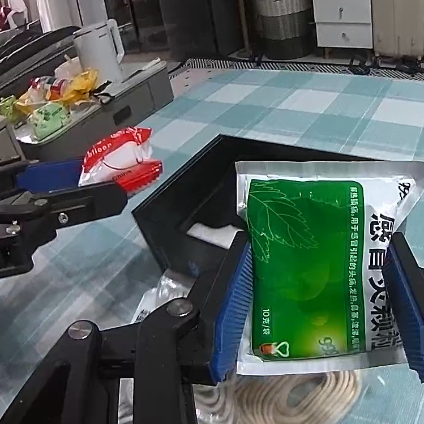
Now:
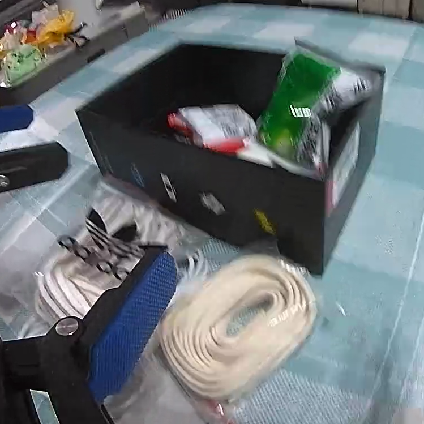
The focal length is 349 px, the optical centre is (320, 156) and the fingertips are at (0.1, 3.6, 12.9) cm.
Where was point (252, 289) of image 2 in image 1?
[306, 371]
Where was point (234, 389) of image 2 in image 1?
out of view
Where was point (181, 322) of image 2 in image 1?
[249, 398]
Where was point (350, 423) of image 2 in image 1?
out of view
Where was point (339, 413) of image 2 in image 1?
out of view
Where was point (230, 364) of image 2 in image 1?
out of view
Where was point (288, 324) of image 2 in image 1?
[340, 396]
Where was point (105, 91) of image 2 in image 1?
[155, 192]
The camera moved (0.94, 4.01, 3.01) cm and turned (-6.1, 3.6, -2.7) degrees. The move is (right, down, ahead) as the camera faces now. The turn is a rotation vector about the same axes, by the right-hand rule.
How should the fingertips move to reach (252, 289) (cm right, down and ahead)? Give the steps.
Same point in image 1: (306, 371)
Lens distortion: too large to triangulate
Estimated depth ≈ 15.8 cm
Right of the camera ≈ -3.3 cm
Down from the camera ≈ 6.4 cm
From the fingertips = (right, down, depth) - fingertips = (-3.3, 6.4, 15.8) - (0.1, 3.6, 12.9) = (-3.4, 2.8, 2.9) cm
Is that point where the fingertips would close? no
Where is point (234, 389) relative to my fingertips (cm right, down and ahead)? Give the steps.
Same point in image 1: out of view, so can't triangulate
Estimated depth ≈ 12.6 cm
Right of the camera ≈ -3.8 cm
Down from the camera ≈ 10.3 cm
From the fingertips = (right, down, depth) - fingertips = (-3.8, 10.3, 12.6) - (0.1, 3.6, 12.9) = (-3.9, 6.7, -0.3) cm
Is that point where the fingertips would close? no
